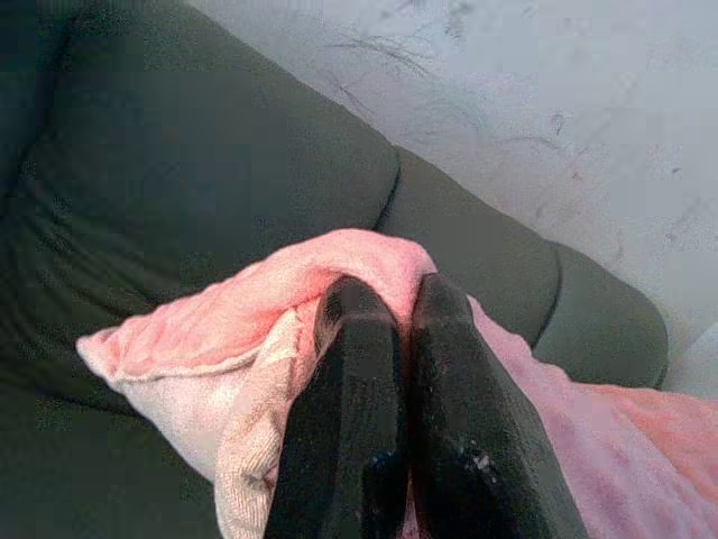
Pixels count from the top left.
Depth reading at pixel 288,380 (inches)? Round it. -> 4
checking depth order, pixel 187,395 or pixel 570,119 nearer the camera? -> pixel 187,395
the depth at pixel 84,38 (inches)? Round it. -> 25
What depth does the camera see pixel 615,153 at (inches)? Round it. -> 47
